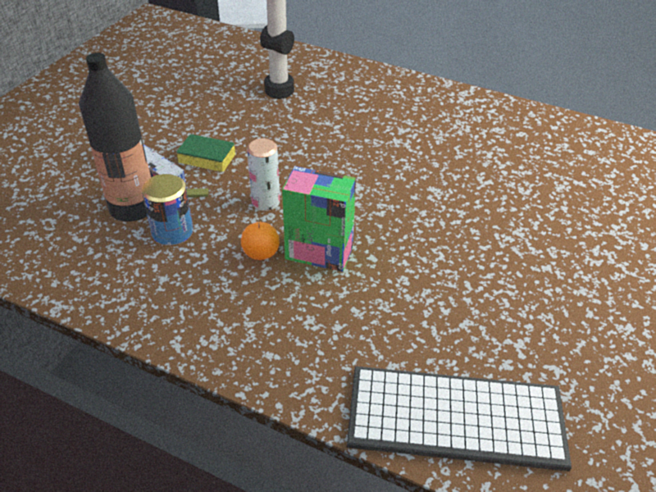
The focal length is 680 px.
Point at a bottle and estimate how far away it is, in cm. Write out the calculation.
Location: (115, 140)
Endpoints: (89, 144), (139, 130)
Size in the image = sqrt((139 - 89)^2 + (144 - 130)^2) = 52 px
Actual size: about 8.5 cm
Depth = focal length * actual size / size in the image = 680 * 8.5 / 52 = 111.2 cm
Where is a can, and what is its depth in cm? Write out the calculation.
Location: (263, 174)
Endpoints: (261, 138), (266, 209)
Size in the image = sqrt((266 - 261)^2 + (209 - 138)^2) = 71 px
Actual size: about 13.7 cm
Depth = focal length * actual size / size in the image = 680 * 13.7 / 71 = 131.2 cm
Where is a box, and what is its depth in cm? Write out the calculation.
Location: (318, 218)
Endpoints: (283, 217), (353, 221)
Size in the image = sqrt((353 - 283)^2 + (221 - 217)^2) = 70 px
Actual size: about 11.7 cm
Depth = focal length * actual size / size in the image = 680 * 11.7 / 70 = 113.7 cm
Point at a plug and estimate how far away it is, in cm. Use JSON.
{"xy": [197, 193], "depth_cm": 131.3}
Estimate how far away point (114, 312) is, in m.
1.109
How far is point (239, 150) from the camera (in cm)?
142.5
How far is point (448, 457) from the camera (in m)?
0.928
